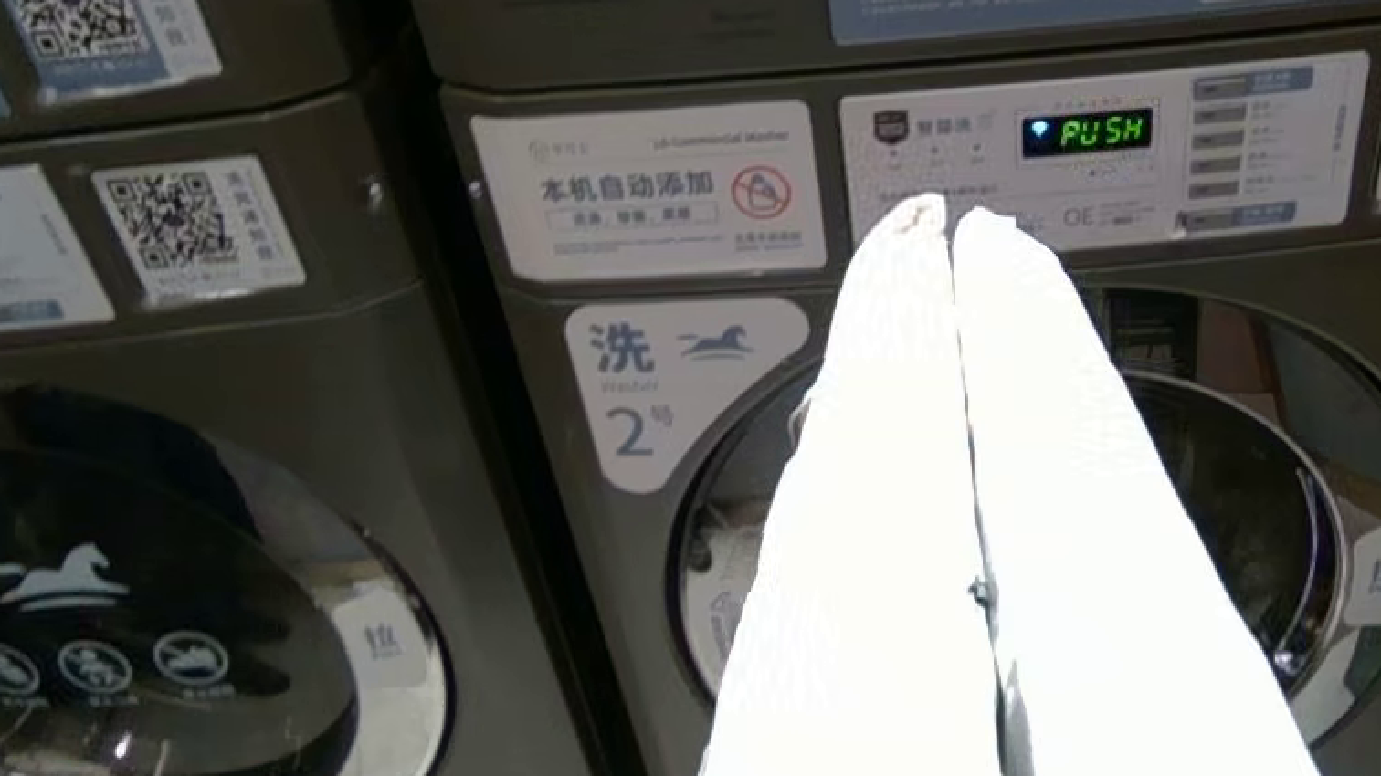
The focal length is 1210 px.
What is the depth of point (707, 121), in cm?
64.8
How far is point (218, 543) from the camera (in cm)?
84.9
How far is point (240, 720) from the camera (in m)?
0.957
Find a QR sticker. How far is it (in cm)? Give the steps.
Pixel: (192, 210)
Edge pixels: (120, 239), (282, 221)
Size in the image = sqrt((282 - 120)^2 + (239 - 221)^2) = 163 px
True size: about 9.4 cm
Depth = focal length * true size / size in the image = 1210 * 9.4 / 163 = 69.8 cm
